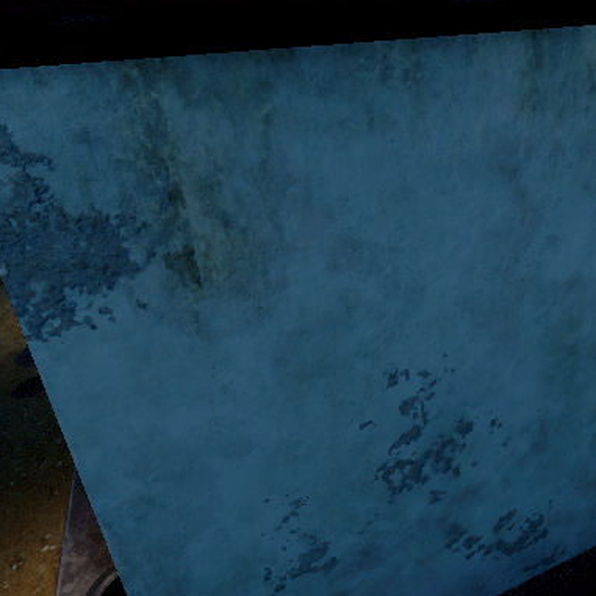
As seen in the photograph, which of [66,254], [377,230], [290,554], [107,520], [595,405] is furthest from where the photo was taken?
[595,405]

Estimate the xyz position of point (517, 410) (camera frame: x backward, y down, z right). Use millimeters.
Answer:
(-2387, 541, 1066)

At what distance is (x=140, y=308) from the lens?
161 centimetres

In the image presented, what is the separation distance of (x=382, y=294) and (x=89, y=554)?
4.20 m

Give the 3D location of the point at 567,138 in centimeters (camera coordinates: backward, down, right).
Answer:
(-175, -61, 102)

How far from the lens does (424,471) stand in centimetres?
238

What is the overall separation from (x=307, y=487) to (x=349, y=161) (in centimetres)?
137

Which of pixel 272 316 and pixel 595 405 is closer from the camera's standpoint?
pixel 272 316

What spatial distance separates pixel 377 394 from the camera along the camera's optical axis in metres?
2.07

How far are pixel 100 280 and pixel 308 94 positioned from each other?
2.67ft

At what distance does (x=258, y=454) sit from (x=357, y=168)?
3.79 feet

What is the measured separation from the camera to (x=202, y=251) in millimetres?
1579

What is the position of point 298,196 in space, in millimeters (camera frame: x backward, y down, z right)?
(-1575, -327, 3)

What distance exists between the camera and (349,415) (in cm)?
207

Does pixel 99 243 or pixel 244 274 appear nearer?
pixel 99 243

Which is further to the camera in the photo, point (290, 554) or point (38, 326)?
point (290, 554)

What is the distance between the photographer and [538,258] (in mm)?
1983

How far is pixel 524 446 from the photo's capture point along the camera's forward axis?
2535 millimetres

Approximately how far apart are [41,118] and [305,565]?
2.11 m

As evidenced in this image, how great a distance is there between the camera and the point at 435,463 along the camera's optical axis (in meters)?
2.38

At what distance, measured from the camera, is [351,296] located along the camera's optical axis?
1809mm

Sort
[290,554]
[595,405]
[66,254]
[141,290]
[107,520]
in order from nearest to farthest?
[66,254] → [141,290] → [107,520] → [290,554] → [595,405]

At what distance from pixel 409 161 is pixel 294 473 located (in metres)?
1.32
